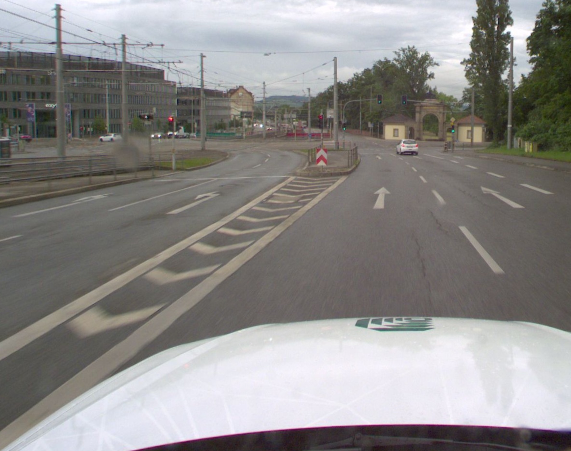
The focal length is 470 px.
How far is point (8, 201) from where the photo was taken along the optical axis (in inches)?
564

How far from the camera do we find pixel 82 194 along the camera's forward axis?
1698cm

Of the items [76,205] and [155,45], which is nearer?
[76,205]

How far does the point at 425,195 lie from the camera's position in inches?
500

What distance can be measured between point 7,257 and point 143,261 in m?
2.15

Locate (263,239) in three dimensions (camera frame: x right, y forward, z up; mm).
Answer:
(-279, 7906, -191)

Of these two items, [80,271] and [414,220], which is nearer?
[80,271]

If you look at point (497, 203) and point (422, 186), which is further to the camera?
point (422, 186)

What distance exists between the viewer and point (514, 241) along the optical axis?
6.71 meters

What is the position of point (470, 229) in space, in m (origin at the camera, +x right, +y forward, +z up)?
(3.17, 7.72, -0.11)

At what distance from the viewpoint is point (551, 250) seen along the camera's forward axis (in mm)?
6115

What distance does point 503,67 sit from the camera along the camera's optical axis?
158ft

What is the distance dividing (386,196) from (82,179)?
13.4 metres

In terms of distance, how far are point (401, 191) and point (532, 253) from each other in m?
7.98

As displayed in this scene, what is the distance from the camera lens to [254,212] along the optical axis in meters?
11.0

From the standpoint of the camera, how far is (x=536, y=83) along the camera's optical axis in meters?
45.8

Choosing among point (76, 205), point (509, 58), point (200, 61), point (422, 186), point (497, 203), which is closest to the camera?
point (497, 203)

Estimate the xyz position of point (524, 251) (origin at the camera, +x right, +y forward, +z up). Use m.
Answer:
(3.31, 6.14, -0.40)

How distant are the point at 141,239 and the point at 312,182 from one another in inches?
394

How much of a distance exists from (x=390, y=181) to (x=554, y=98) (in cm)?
3177

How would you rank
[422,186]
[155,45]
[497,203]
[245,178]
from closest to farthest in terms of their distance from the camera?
[497,203], [422,186], [245,178], [155,45]

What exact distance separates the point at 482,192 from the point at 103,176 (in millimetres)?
17314

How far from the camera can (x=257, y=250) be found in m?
7.08
